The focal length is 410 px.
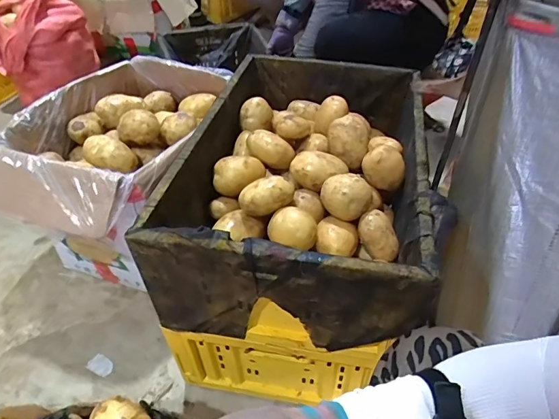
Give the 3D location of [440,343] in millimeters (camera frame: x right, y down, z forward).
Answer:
(169, 141, 418)

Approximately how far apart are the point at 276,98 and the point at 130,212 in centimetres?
44.3

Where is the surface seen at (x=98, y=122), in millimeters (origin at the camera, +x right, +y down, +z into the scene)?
(-434, -209, 1005)

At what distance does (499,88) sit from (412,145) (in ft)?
0.851

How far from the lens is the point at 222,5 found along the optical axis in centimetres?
221.9

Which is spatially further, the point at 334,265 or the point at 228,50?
the point at 228,50

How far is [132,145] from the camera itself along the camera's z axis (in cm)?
94.4

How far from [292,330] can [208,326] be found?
13.8 centimetres

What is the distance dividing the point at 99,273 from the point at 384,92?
816mm

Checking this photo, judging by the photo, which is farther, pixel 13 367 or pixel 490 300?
pixel 13 367

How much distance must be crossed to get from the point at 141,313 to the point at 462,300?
671 millimetres

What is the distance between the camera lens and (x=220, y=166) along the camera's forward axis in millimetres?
751

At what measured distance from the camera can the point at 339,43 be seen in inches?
43.78

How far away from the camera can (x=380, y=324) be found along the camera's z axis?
1.798 feet

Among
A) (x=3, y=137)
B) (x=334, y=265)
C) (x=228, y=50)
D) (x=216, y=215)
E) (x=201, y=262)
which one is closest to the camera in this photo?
(x=334, y=265)

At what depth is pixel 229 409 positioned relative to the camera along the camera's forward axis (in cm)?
82.5

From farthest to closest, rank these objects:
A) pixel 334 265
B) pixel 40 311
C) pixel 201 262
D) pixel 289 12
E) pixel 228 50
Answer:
pixel 228 50 → pixel 289 12 → pixel 40 311 → pixel 201 262 → pixel 334 265

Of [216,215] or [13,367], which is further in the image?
[13,367]

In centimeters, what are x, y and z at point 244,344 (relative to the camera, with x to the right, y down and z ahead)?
(-5.7, 22.3, 67.4)

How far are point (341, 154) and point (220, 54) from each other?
1.157m

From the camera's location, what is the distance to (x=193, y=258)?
54.6 centimetres

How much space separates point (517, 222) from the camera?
0.502m

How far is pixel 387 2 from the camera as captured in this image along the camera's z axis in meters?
1.113
